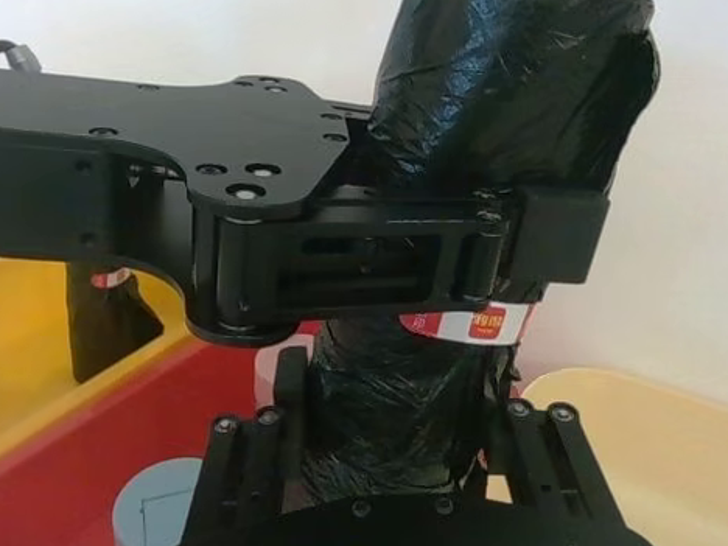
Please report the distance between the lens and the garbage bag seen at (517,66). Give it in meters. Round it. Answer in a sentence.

The garbage bag seen at (517,66) lies at roughly 0.11 m from the camera.

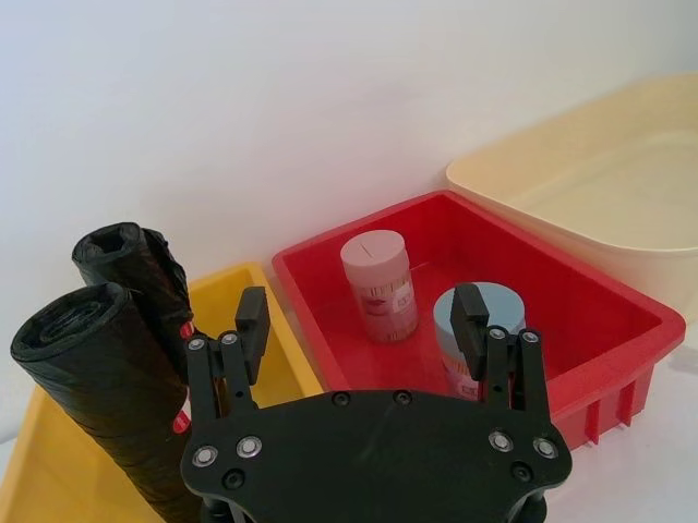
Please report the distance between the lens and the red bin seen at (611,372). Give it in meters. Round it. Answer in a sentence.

The red bin seen at (611,372) lies at roughly 0.21 m from the camera.

